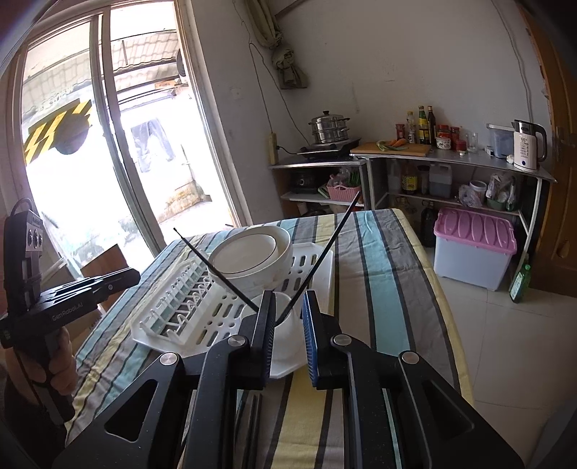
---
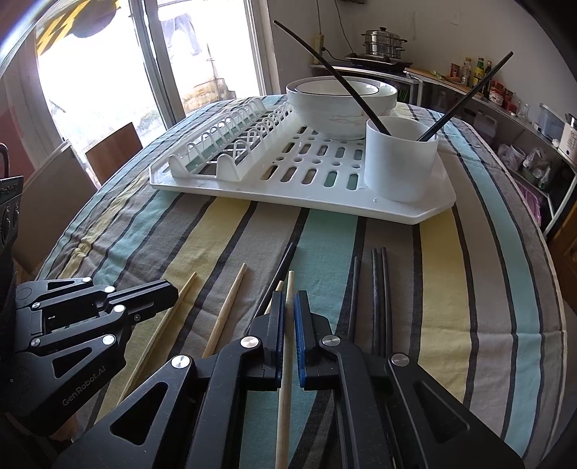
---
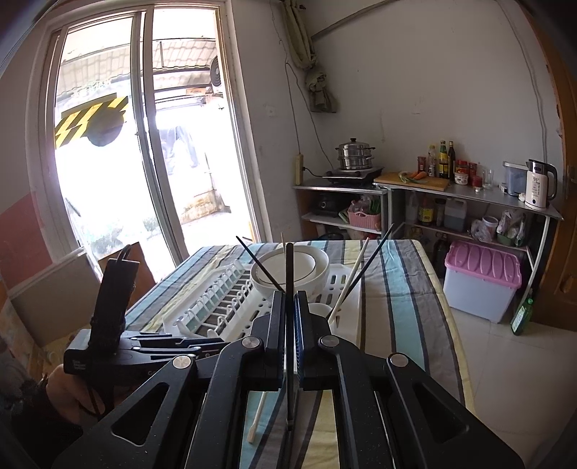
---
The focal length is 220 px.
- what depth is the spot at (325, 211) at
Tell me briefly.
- Looks like 170.5 centimetres.
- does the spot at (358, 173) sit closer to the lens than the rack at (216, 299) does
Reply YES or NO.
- NO.
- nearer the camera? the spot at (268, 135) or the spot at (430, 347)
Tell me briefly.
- Should be the spot at (430, 347).
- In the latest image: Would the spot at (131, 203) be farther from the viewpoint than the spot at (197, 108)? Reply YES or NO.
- NO.
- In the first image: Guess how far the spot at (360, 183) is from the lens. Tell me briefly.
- It's about 126.4 centimetres away.
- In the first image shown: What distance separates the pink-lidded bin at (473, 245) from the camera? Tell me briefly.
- Around 85.2 centimetres.
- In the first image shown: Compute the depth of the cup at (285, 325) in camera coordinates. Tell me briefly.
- The camera is 23.9 centimetres from the cup at (285, 325).
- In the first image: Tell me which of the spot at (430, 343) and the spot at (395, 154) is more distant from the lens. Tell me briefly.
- The spot at (395, 154) is more distant.
